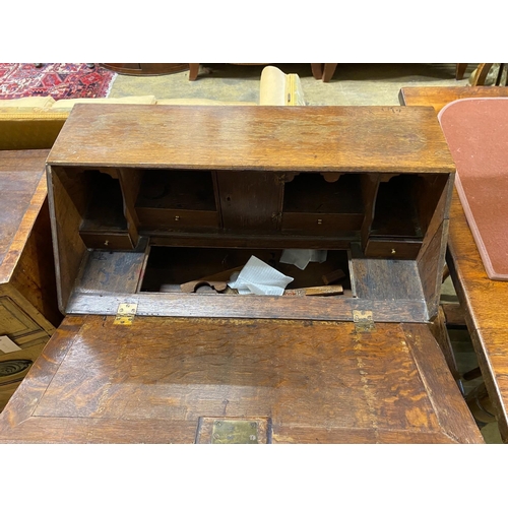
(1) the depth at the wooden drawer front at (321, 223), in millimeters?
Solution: 1508 millimeters
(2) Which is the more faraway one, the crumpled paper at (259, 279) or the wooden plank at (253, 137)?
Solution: the crumpled paper
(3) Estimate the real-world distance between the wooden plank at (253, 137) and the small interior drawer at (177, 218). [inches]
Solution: 12.2 inches
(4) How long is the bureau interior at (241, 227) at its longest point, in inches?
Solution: 37.3 inches
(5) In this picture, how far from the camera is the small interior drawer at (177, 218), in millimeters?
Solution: 1519 millimeters
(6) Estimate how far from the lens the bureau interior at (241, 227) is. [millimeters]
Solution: 1540 millimeters
